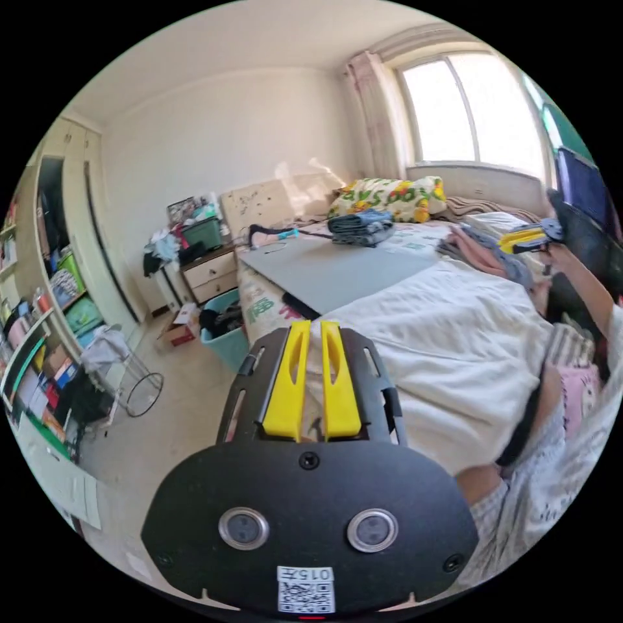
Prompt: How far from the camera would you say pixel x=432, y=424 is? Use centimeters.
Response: Around 15.6cm.

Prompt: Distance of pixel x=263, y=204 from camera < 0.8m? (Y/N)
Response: N

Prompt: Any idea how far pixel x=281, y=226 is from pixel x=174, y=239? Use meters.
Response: Roughly 1.016m.

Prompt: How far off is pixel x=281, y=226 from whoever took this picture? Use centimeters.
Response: It's roughly 160.1cm from the lens.

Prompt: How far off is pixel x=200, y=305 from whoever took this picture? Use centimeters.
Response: I'd estimate 150.1cm.

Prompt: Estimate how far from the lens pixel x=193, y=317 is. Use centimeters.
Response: Around 129.7cm.

